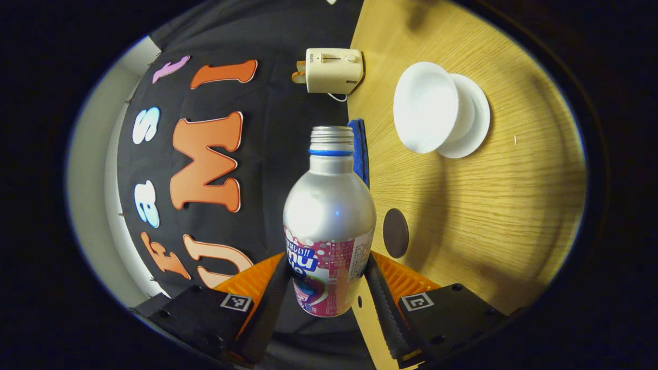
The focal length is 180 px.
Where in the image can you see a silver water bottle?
(330, 213)

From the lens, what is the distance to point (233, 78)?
0.466 metres

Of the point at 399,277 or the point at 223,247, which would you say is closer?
the point at 399,277

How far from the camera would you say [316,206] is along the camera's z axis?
3.63 inches

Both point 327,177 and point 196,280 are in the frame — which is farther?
point 196,280

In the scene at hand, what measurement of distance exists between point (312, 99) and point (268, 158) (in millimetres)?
285

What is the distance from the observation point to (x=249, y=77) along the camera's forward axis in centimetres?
47.6

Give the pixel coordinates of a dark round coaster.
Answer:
(395, 233)

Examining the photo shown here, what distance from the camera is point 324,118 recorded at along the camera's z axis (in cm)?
54.7

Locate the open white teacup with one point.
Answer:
[427,108]

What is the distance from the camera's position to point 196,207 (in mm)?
449

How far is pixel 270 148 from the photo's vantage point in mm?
500

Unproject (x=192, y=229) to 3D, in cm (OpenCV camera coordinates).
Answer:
(-47.9, 18.2, 45.2)

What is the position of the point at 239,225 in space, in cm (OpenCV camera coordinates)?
(-28.0, 14.3, 47.6)

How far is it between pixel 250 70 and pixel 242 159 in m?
0.401

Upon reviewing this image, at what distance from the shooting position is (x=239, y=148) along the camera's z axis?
1.569 ft

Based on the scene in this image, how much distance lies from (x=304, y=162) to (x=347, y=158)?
0.439 metres

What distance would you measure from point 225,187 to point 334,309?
0.491 metres

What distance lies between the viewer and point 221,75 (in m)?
0.450

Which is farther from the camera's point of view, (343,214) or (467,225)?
(467,225)
